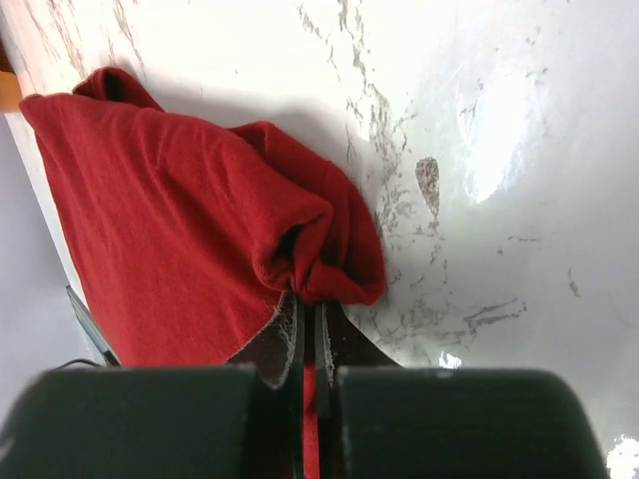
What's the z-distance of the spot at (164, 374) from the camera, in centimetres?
Its depth is about 3.4 cm.

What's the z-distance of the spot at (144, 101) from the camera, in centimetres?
Its depth is about 20.2 cm.

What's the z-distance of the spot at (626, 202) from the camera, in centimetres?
Its depth is about 7.5 cm.

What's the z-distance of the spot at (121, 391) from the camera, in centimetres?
Its depth is about 3.3 cm.

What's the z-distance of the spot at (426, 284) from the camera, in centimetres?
Its depth is about 11.6 cm.

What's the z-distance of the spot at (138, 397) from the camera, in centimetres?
Its depth is about 3.2 cm.

